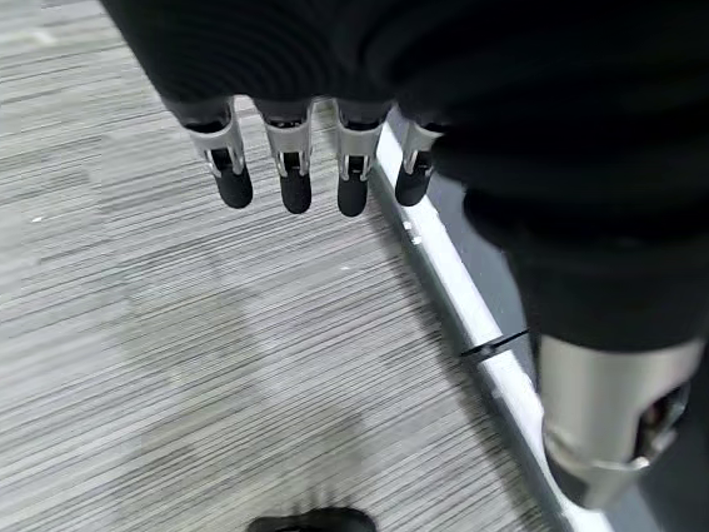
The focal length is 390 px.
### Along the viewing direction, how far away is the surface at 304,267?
67.1 cm

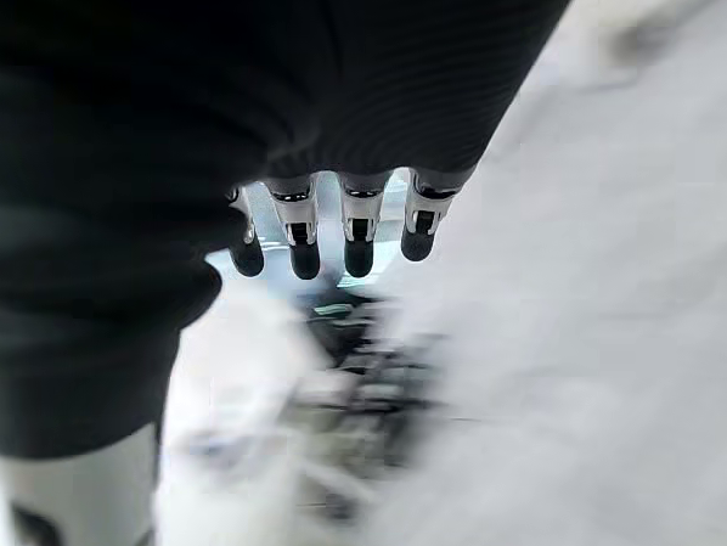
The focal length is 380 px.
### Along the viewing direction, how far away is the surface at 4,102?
3.6 cm

